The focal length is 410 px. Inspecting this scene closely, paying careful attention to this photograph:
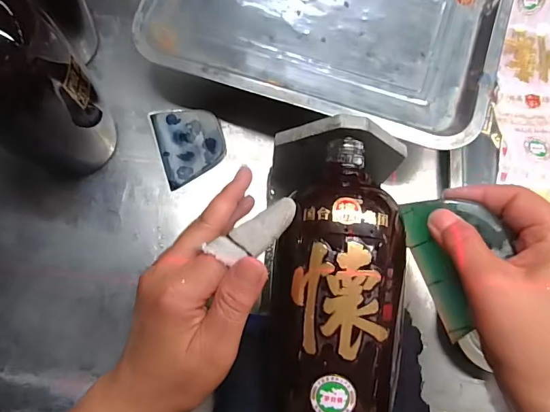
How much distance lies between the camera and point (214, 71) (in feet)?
1.159

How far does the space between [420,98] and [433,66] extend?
0.035 meters

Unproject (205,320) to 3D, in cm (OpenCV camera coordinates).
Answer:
(-3.9, 6.4, 23.3)

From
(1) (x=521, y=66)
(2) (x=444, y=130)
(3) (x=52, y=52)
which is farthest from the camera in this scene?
(1) (x=521, y=66)

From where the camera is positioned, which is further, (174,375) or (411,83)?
(411,83)

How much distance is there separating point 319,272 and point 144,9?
0.950 feet

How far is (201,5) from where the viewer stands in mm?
387

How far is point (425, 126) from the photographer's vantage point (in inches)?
13.97

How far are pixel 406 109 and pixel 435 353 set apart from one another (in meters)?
0.215

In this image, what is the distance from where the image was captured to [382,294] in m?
0.243

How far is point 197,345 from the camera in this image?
229 millimetres

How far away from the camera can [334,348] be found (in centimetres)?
23.7

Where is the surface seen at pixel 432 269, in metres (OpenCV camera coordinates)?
(0.106, 0.043, 0.278)

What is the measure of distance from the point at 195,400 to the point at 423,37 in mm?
350

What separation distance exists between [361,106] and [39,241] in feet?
1.018

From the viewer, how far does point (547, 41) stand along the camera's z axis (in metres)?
0.437

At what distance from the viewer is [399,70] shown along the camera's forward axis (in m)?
0.370

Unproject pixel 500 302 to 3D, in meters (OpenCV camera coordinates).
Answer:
(0.126, 0.054, 0.231)

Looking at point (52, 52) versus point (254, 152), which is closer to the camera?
point (52, 52)

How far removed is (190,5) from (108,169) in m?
0.172

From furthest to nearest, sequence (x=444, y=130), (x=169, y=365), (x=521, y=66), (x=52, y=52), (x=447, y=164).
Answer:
(x=521, y=66) > (x=447, y=164) > (x=444, y=130) > (x=52, y=52) > (x=169, y=365)

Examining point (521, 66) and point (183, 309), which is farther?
point (521, 66)

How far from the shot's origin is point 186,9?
384 millimetres
